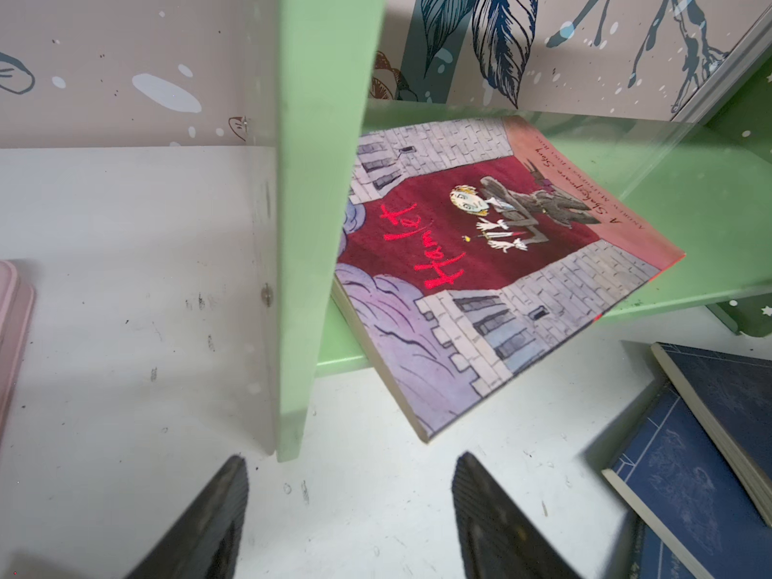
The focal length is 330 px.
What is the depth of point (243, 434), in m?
0.21
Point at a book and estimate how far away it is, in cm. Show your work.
Position in the image: (491, 251)
Endpoints: (395, 128), (554, 348)
Span in pixels = sqrt((554 - 395)^2 + (348 - 128)^2) = 271 px
Actual span ≈ 13.3 cm
Distance from the camera = focal length * actual span / span in pixels = 330 * 13.3 / 271 = 16.2 cm
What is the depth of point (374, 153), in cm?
17.0
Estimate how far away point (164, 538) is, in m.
0.07
